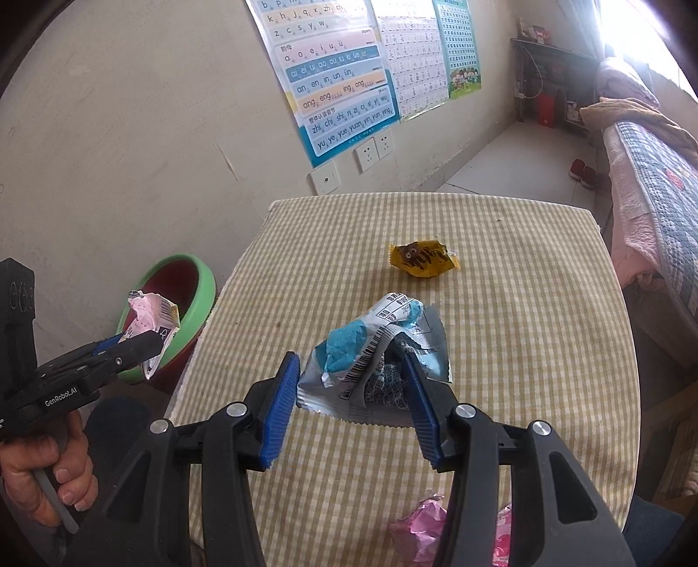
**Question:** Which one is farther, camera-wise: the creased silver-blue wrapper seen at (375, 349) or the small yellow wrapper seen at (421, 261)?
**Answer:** the small yellow wrapper

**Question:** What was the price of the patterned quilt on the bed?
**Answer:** The price of the quilt cannot be determined from the photo.

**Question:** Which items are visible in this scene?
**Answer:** Wrappers, table, bin, grippers, wall charts, sockets, bed, hand.

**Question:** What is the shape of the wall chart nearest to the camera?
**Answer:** Rectangular.

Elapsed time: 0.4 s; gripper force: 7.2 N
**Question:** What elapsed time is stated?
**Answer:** 0.4 s.

